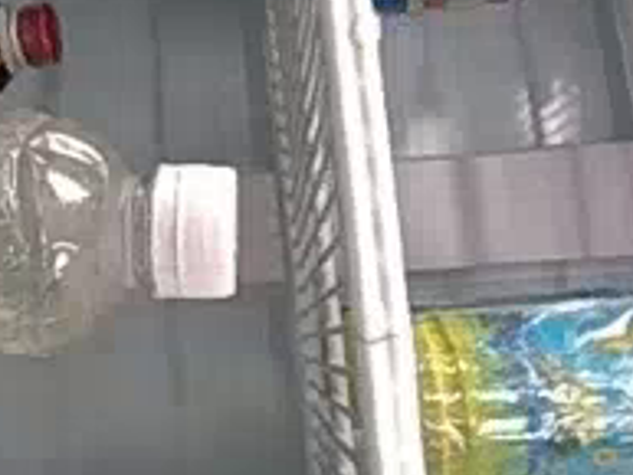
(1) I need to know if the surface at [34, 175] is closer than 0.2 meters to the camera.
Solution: yes
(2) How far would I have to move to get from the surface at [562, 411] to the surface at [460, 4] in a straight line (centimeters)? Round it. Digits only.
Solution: 27
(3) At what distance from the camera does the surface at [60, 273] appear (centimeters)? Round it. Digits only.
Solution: 14
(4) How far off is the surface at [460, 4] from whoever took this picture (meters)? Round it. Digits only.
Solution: 0.43
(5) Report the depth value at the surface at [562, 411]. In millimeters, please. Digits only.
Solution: 238
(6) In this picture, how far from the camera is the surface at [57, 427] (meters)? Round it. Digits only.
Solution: 0.52
